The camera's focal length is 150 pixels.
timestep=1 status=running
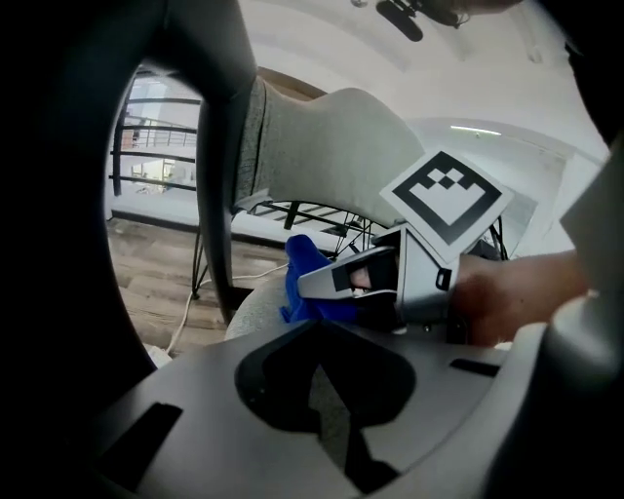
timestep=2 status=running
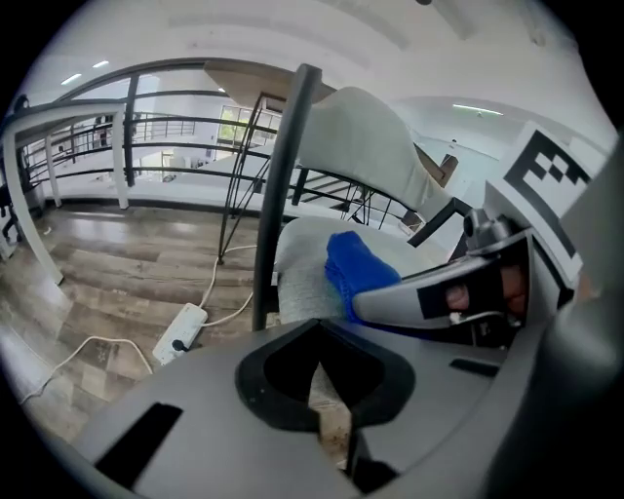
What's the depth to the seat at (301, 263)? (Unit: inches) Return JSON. {"result_in": 6.9}
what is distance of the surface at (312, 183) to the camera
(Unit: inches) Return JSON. {"result_in": 100.0}
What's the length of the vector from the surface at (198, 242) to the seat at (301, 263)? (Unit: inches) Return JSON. {"result_in": 31.1}
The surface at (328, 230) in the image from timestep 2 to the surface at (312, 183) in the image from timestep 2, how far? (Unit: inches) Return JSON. {"result_in": 100.0}
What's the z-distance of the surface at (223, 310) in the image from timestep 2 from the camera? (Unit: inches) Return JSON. {"result_in": 18.8}
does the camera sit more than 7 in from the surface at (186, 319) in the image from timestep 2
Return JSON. {"result": true}
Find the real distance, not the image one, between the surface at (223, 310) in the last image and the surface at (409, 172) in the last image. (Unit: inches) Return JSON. {"result_in": 31.4}
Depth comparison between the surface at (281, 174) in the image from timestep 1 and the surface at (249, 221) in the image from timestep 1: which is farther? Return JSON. {"result": "surface at (249, 221) in the image from timestep 1"}
